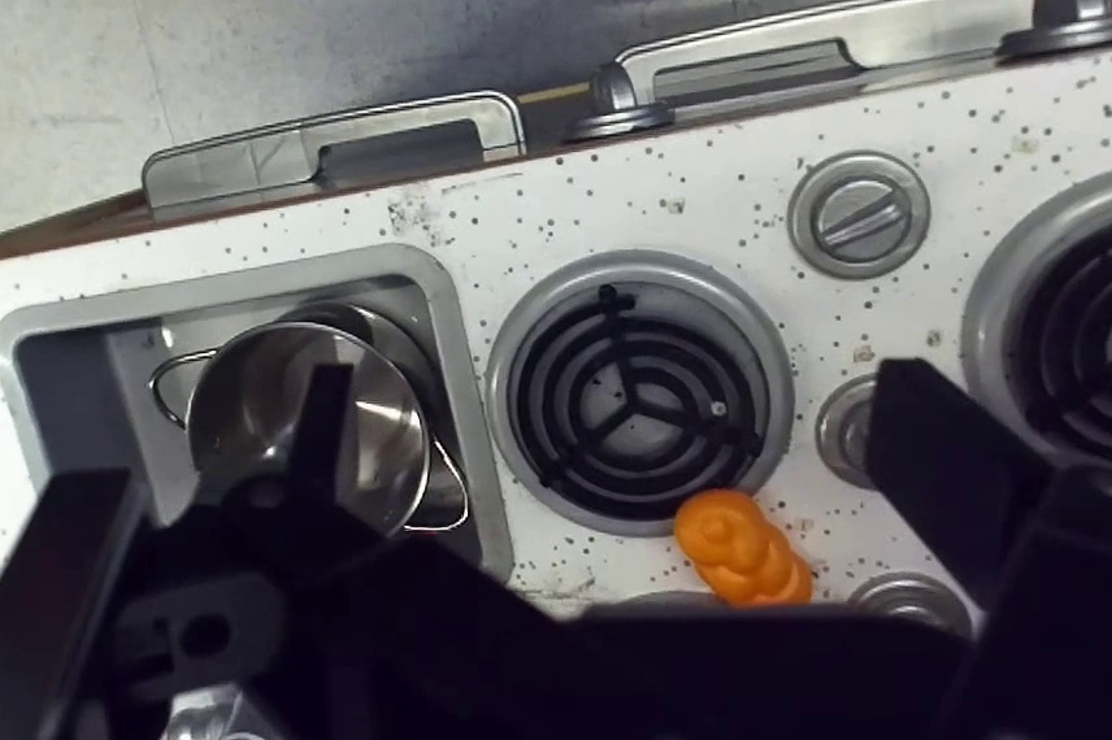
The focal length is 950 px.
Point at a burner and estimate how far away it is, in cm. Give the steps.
Location: (639, 378)
Opposite edges: (505, 457), (768, 323)
Size in the image = sqrt((768 - 505)^2 + (457 - 323)^2) = 295 px
Actual size: about 13.4 cm
Depth = focal length * actual size / size in the image = 950 * 13.4 / 295 = 43.2 cm
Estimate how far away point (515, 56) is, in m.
1.012
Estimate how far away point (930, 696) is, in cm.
8.5
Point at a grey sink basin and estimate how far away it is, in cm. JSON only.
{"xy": [85, 349], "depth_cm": 54.4}
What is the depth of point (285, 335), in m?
0.483
